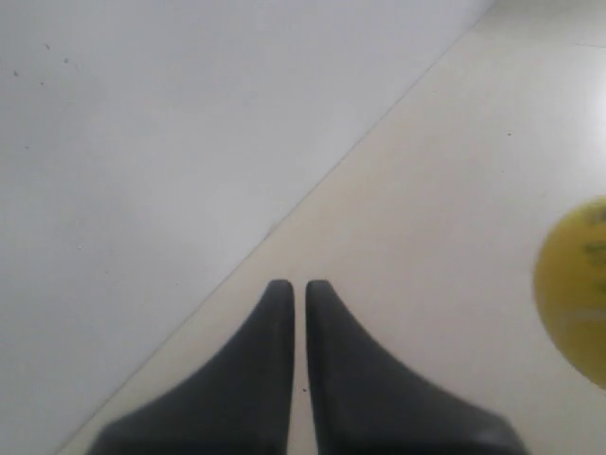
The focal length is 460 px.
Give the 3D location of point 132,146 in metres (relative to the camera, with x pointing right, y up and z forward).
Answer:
(-0.118, 0.042, 0.325)

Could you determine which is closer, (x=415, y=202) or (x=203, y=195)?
(x=203, y=195)

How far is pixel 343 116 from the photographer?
56.0 cm

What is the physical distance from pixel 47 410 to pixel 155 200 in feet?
0.549

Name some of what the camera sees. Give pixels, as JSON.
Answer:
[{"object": "ball", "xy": [576, 284]}]

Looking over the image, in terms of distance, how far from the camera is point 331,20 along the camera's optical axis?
18.40 inches

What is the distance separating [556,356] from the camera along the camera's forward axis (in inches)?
14.83

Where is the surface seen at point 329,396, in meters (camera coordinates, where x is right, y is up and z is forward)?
(0.004, -0.026, 0.063)

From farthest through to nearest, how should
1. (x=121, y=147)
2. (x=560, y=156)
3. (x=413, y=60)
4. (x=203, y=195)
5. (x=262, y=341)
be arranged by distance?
(x=413, y=60), (x=560, y=156), (x=203, y=195), (x=121, y=147), (x=262, y=341)

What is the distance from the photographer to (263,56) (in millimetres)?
402

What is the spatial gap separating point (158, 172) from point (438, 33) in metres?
0.555

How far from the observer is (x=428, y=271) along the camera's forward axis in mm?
454

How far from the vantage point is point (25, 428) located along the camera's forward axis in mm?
324

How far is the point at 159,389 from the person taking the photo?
1.280ft

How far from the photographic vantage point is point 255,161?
44.7 centimetres

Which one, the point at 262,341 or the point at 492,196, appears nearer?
the point at 262,341

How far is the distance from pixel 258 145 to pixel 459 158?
27.9cm

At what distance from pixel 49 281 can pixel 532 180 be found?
494mm
